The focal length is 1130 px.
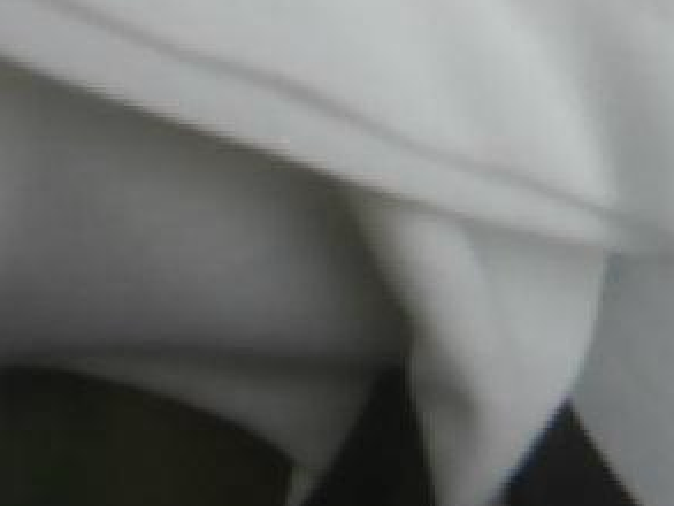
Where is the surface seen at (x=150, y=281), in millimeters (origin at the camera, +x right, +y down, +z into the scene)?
(-17, 3, 109)

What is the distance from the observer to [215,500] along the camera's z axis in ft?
0.392

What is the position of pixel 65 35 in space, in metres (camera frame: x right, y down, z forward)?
(-0.024, -0.019, 0.102)

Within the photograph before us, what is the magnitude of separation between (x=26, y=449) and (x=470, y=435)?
1.90 inches

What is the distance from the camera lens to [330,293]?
107 mm

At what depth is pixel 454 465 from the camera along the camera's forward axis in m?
0.098

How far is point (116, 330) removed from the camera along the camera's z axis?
11.1 centimetres

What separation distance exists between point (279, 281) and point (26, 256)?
23 mm

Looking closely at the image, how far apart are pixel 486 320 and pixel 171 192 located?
3.1 cm

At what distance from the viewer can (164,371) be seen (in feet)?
0.377

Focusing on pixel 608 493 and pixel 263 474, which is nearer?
pixel 608 493

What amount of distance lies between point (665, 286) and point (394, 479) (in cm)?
3.4

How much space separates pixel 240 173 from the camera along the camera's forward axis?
0.348 feet

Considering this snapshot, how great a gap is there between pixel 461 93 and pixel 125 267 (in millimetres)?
35

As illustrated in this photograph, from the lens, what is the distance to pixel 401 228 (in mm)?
99

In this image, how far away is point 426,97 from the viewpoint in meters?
0.100

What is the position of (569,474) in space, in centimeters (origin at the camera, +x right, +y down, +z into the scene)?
(1.9, 1.8, 9.3)

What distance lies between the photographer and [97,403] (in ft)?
0.389
